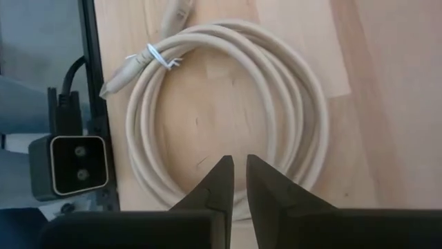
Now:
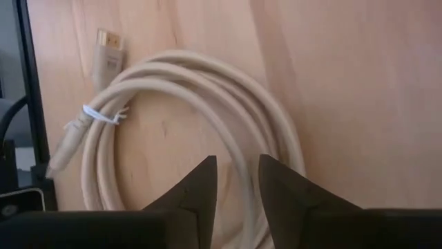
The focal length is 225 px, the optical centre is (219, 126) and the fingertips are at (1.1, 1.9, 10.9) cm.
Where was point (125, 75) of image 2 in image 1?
[193, 29]
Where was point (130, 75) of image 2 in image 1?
[198, 31]
